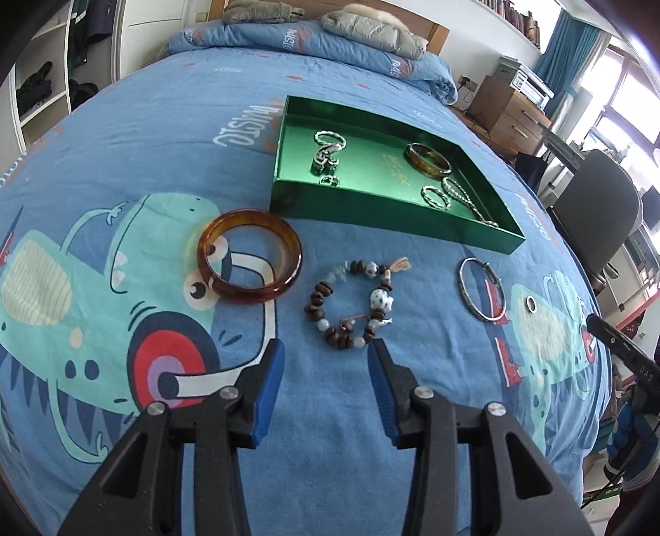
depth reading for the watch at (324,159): 23.9 cm
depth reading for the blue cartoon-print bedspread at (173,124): 24.9 cm
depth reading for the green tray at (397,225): 21.8 cm
